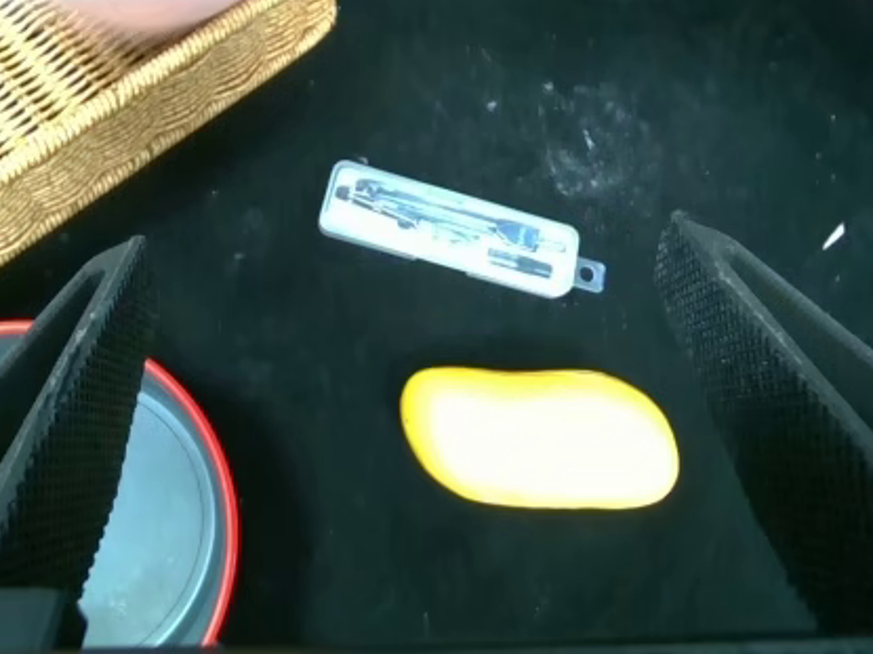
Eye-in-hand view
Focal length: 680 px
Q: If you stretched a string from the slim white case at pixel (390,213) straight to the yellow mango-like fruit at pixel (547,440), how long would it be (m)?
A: 0.124 m
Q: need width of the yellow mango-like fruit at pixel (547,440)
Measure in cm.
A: 5.5 cm
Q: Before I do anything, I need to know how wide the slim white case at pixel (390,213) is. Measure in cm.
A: 3.6 cm
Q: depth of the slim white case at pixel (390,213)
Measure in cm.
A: 32.4 cm
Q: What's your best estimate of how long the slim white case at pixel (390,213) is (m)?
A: 0.144 m
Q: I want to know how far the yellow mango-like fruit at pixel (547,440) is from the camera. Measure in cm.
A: 27.2 cm
